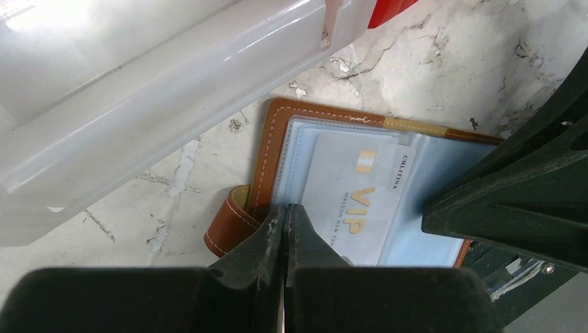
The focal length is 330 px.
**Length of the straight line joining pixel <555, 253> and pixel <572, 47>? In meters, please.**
About 0.131 meters, straight-line.

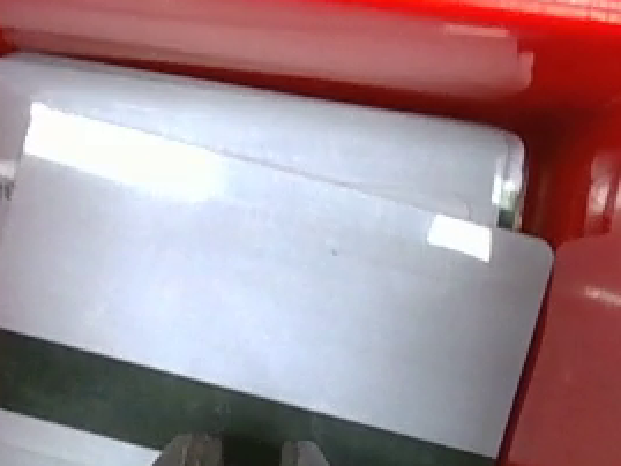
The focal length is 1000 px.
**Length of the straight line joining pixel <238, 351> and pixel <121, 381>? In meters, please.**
About 0.020 meters, straight-line.

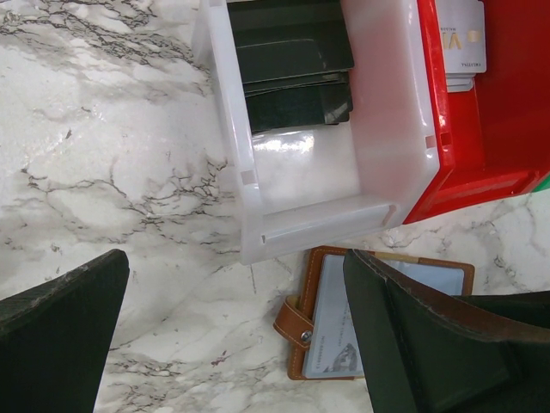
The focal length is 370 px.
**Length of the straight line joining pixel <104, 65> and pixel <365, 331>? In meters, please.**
About 0.227 meters, straight-line.

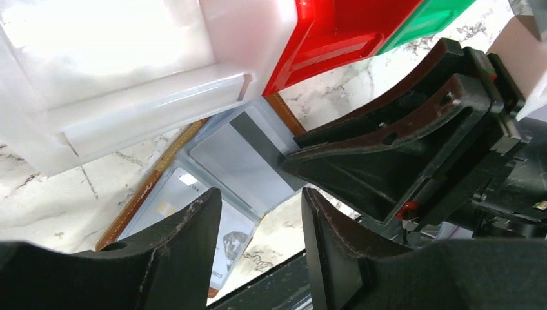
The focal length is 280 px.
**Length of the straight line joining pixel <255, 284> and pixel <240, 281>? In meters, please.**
About 0.021 meters, straight-line.

